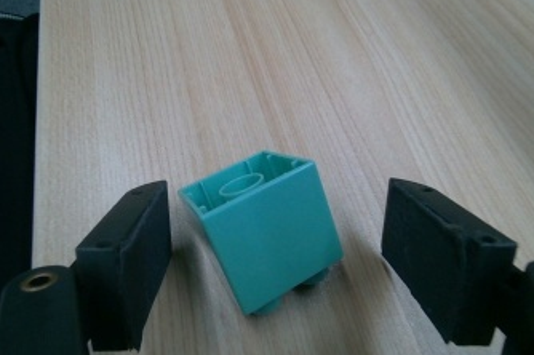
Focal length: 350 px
What would you say the width of the untouched teal plastic brick seen at (266, 229) is? Use centimeters. Format: JSON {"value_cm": 3.1}
The untouched teal plastic brick seen at (266, 229) is how far from the camera? Use centimeters. Format: JSON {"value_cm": 8.6}
